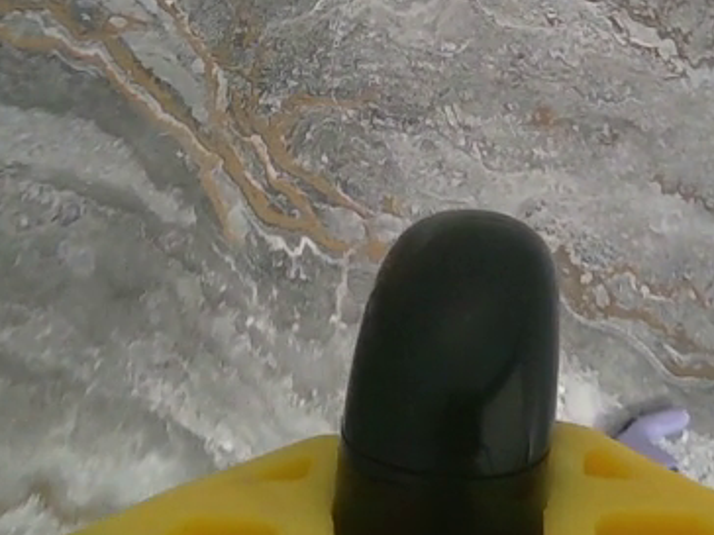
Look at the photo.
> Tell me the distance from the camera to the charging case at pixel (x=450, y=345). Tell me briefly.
Roughly 7cm.
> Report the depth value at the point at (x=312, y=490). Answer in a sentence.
The point at (x=312, y=490) sits about 7cm away.
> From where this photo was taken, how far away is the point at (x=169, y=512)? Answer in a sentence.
The camera is 7cm from the point at (x=169, y=512).
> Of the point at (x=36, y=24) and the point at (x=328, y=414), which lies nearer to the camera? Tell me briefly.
Closer: the point at (x=36, y=24)
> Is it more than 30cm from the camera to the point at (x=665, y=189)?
No
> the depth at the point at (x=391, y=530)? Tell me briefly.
Roughly 7cm from the viewpoint.
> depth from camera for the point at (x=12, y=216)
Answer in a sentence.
The point at (x=12, y=216) sits about 14cm away.
